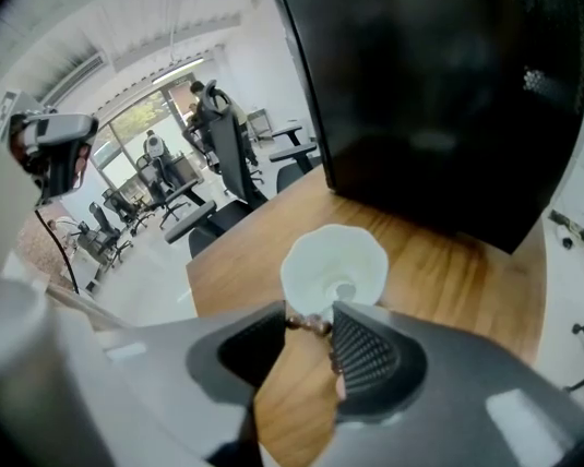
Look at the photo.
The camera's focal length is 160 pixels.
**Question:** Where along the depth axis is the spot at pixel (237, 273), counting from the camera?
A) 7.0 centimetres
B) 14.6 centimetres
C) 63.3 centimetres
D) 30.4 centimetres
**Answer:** D) 30.4 centimetres

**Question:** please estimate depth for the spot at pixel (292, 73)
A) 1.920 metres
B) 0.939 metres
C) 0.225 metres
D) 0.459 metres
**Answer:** A) 1.920 metres

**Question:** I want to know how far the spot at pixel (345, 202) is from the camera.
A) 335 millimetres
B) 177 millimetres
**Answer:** A) 335 millimetres

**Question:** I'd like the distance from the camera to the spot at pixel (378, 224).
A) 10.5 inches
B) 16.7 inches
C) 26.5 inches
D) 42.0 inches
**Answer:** A) 10.5 inches

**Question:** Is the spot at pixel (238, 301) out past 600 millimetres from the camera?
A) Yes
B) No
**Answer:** B) No

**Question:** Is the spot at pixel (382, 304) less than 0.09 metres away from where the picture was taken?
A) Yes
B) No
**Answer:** B) No

